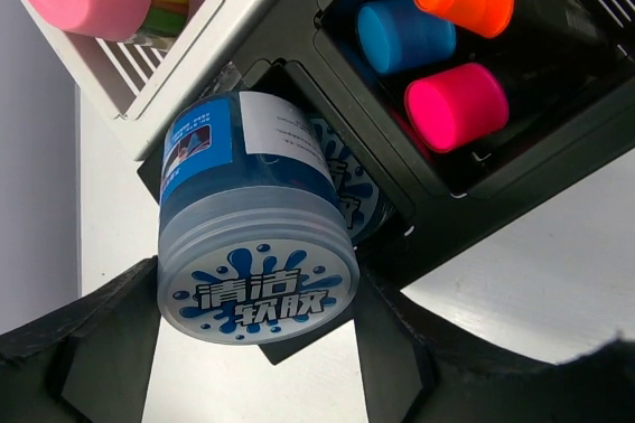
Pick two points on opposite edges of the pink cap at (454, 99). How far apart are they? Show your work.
True size ≈ 2.5 cm
Edge pixels: (442, 71), (472, 140)
Size in pixels = √((472 - 442)² + (140 - 71)²) = 75 px
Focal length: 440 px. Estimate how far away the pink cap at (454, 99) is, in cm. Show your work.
Depth = focal length × true size / size in pixels = 440 × 2.5 / 75 = 14.7 cm
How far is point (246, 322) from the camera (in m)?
0.14
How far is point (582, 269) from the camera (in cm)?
23.8
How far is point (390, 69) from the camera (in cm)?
15.5
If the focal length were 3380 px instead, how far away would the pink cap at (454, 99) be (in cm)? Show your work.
Depth = focal length × true size / size in pixels = 3380 × 2.5 / 75 = 112.7 cm
